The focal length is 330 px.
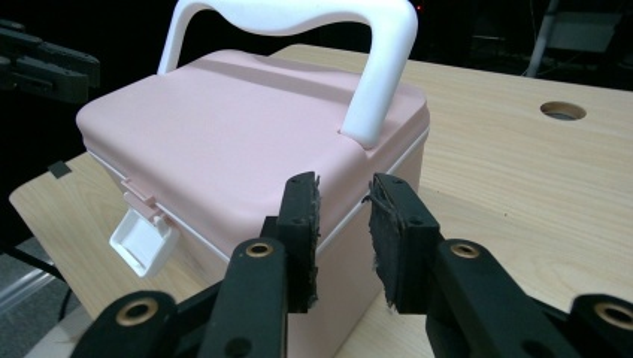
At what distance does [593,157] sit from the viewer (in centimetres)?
34.6

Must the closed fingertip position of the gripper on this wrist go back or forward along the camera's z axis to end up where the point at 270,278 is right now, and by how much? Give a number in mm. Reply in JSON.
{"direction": "back", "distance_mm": 52}

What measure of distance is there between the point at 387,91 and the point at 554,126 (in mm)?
356

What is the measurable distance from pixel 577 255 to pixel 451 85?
0.32 metres

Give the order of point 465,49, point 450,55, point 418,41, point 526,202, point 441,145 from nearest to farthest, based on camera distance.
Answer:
1. point 526,202
2. point 441,145
3. point 465,49
4. point 450,55
5. point 418,41

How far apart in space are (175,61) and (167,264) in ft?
0.60

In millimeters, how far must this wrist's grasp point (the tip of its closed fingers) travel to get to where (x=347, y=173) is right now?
38

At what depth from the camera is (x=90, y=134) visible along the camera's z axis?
21.4 centimetres

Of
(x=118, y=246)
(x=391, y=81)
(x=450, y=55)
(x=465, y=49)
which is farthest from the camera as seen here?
(x=450, y=55)

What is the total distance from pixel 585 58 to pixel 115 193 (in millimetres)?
2095

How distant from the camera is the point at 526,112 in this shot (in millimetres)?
426

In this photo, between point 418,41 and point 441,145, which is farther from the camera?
point 418,41

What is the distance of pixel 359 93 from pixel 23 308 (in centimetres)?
134.4

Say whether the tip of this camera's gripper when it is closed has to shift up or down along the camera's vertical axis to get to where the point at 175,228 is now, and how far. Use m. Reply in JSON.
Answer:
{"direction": "down", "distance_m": 0.022}

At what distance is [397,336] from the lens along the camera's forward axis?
0.23 meters

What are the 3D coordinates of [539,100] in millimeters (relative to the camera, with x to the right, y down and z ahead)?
(309, -107, 445)

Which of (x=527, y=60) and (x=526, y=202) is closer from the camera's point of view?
(x=526, y=202)

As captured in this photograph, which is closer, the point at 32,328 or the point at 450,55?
the point at 32,328

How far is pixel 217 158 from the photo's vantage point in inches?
6.30

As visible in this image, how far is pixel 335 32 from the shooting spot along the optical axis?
156.6 centimetres

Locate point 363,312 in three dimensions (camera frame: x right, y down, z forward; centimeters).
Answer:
(3.5, 10.0, 24.1)

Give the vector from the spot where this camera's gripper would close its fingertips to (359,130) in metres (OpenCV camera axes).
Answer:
(0.012, -0.029, 0.042)

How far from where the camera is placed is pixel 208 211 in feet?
0.43

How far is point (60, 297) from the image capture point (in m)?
1.05

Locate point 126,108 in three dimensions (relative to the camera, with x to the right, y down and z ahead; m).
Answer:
(-0.128, -0.047, 0.217)

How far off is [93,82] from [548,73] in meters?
2.01

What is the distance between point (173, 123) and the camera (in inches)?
7.56
